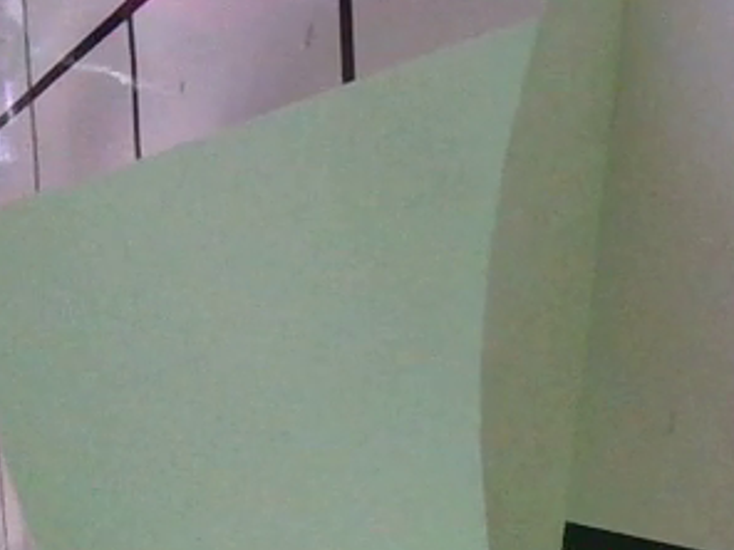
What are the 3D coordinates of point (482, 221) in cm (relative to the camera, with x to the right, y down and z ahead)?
(1.3, -0.6, 10.9)

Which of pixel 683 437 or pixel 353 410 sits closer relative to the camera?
pixel 683 437

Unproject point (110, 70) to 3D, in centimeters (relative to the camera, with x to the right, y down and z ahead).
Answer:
(-6.2, -4.9, 25.6)

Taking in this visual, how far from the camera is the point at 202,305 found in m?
0.124

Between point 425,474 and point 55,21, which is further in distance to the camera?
point 55,21

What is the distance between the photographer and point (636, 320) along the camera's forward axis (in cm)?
10.2

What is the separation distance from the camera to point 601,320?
106 mm

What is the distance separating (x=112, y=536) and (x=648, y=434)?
0.248ft

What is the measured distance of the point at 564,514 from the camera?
11.2 centimetres

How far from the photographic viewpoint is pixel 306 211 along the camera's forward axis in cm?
11.8

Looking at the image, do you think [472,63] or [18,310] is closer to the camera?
[472,63]

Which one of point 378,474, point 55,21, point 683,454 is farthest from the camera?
point 55,21

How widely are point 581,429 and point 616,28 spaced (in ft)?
0.143

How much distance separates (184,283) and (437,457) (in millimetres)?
38

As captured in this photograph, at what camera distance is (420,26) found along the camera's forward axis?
0.447 ft

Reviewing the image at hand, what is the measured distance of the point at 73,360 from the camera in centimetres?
13.2

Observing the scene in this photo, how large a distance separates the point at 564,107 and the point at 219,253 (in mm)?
46

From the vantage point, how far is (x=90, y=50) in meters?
0.269

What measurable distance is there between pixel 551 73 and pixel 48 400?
0.259 ft

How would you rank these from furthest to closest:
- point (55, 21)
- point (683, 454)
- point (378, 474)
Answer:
point (55, 21), point (378, 474), point (683, 454)

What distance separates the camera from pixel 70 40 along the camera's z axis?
0.285 metres

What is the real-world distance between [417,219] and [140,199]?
0.036m

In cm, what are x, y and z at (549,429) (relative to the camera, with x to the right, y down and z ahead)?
(2.1, 1.8, 11.2)
